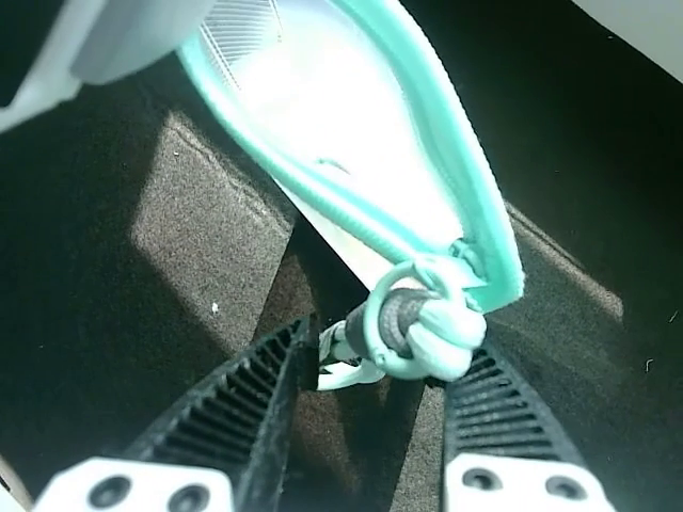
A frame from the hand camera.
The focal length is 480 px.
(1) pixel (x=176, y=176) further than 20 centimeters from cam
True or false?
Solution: True.
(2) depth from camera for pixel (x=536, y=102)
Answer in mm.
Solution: 347 millimeters.
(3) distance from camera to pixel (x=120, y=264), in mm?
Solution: 296 millimeters.
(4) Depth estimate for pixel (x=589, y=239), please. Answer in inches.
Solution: 13 inches.
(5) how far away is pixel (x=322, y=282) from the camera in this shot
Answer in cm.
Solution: 30 centimeters.
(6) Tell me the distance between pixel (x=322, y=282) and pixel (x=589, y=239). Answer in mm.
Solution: 180 millimeters.
